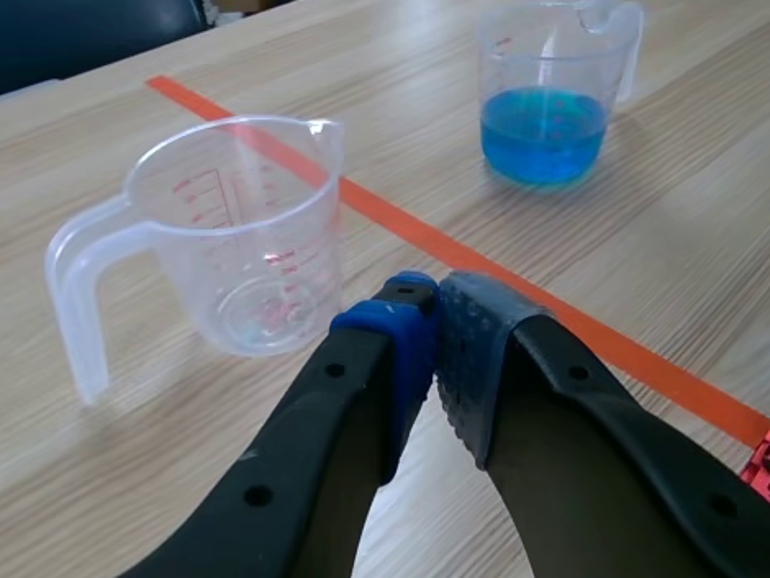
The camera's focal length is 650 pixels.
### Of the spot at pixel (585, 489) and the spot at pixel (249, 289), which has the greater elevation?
It's the spot at pixel (585, 489).

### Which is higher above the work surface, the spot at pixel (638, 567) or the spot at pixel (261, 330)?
The spot at pixel (638, 567) is higher.

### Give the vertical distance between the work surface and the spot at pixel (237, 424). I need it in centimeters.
Its height is 0.0 cm.

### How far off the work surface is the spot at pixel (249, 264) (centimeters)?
Its height is 6.6 cm.

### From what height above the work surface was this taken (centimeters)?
It's 22.5 cm up.

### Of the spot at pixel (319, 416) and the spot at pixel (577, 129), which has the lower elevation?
It's the spot at pixel (577, 129).

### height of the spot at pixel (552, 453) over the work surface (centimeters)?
It's 15.1 cm up.

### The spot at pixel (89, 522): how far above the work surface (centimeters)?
It's 0.0 cm up.

